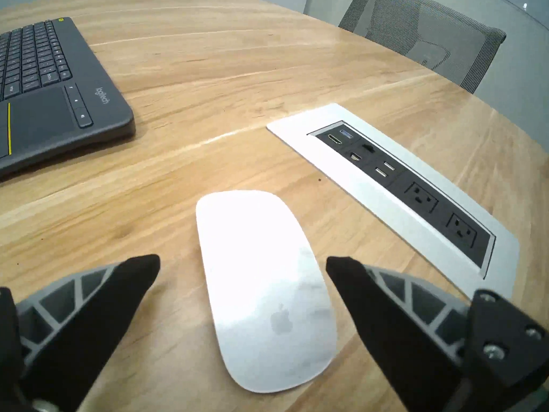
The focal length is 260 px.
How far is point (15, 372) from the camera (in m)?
0.040
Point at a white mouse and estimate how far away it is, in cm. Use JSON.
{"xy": [271, 306], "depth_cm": 11.3}
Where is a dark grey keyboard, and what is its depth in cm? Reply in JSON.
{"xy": [24, 60], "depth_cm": 24.1}
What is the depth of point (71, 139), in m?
0.168
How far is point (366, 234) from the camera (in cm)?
17.4
